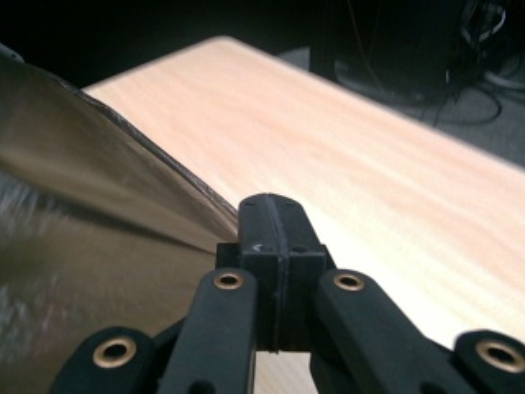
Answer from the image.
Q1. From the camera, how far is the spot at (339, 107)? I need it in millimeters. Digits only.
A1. 415

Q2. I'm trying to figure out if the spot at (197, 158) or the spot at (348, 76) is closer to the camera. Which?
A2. spot at (197, 158)

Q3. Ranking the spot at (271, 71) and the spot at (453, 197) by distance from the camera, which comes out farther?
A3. spot at (271, 71)

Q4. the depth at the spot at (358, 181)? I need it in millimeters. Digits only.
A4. 330

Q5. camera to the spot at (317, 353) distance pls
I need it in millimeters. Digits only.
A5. 75

